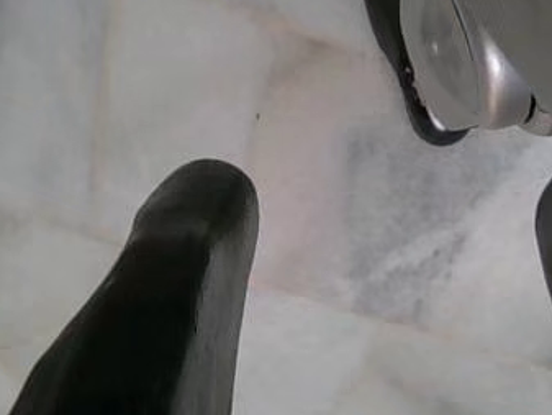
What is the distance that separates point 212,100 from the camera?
23.23 inches

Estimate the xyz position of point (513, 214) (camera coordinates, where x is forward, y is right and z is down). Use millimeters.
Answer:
(588, 220, 7)

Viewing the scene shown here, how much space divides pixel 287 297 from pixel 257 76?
0.214 meters

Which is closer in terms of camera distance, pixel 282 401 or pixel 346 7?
pixel 346 7

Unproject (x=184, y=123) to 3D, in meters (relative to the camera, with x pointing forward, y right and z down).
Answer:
(0.601, -0.080, -0.075)

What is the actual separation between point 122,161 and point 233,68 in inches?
5.41

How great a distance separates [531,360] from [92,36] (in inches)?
20.18

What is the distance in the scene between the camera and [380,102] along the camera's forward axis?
570 mm

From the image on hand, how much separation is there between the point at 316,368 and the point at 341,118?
254 mm

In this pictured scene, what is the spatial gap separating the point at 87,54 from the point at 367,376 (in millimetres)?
403

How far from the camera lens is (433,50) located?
1.015 feet

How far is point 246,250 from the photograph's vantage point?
100mm

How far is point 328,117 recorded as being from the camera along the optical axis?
580mm

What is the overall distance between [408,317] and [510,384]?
0.129m

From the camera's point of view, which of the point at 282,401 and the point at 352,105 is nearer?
the point at 352,105

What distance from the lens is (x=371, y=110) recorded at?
0.573 meters

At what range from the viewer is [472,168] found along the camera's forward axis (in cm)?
57.8

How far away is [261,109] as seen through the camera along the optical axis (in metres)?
0.586

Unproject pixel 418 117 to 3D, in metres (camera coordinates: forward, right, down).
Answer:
(0.557, 0.124, -0.077)

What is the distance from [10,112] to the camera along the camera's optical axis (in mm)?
618
